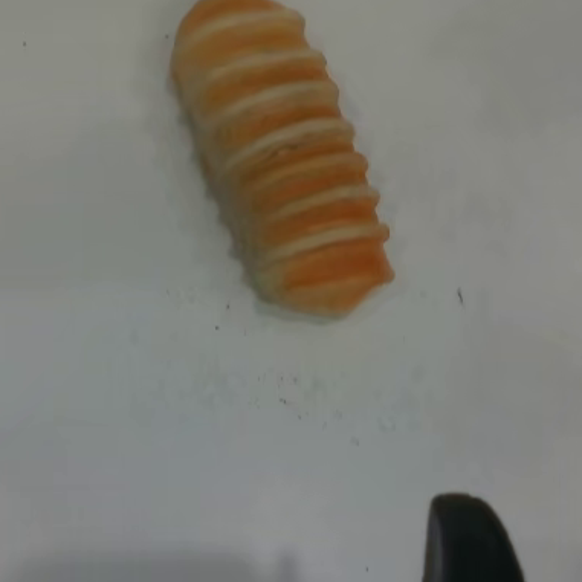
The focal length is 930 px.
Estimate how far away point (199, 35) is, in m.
0.394
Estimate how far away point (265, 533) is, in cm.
38.0
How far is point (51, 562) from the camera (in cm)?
36.9
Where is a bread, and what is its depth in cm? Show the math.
Position in the image: (284, 168)
Endpoints: (211, 180), (351, 125)
Size in the image = √((351 - 211)² + (180 - 125)²) = 150 px
True size ≈ 6.3 cm
Distance from the camera = focal length · true size / size in the image = 930 · 6.3 / 150 = 39.1 cm
